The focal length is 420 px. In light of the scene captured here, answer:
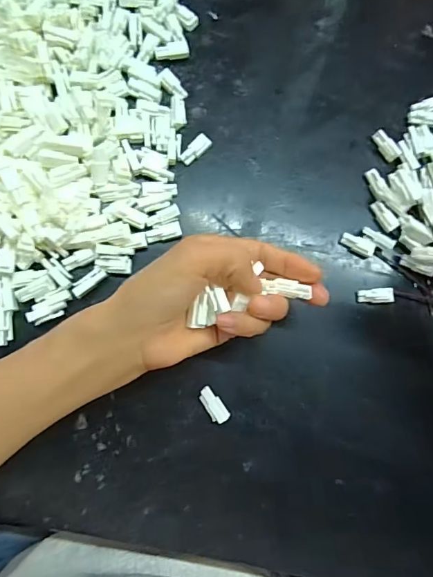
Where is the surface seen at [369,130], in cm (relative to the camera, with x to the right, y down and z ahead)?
(12.3, -12.7, 33.7)

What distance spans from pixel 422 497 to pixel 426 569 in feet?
0.148

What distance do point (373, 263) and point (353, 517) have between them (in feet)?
0.594

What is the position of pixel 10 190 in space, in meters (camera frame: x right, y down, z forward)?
(-0.133, -0.064, 0.271)

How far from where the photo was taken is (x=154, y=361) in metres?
0.250

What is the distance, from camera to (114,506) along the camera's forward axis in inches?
10.83

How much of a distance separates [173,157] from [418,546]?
32.6 cm

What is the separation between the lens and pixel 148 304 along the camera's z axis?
229 millimetres

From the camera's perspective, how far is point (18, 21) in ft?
0.968

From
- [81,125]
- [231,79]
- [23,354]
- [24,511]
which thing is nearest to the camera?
[23,354]

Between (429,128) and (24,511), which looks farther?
(429,128)

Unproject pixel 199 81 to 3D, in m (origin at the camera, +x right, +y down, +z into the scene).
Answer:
(-0.013, -0.161, 0.325)

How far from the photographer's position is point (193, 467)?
0.282 meters

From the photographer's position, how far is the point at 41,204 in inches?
10.95

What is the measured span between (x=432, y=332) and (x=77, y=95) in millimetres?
312

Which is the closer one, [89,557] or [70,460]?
[70,460]

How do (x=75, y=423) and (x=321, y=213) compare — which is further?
(x=321, y=213)

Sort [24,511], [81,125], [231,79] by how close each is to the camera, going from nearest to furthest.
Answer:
[24,511] → [81,125] → [231,79]

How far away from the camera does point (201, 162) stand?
1.031 ft

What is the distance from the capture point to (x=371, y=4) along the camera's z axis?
1.171ft

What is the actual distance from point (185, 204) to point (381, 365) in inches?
7.38

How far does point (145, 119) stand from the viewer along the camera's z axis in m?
0.307

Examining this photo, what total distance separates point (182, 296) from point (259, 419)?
0.118 m
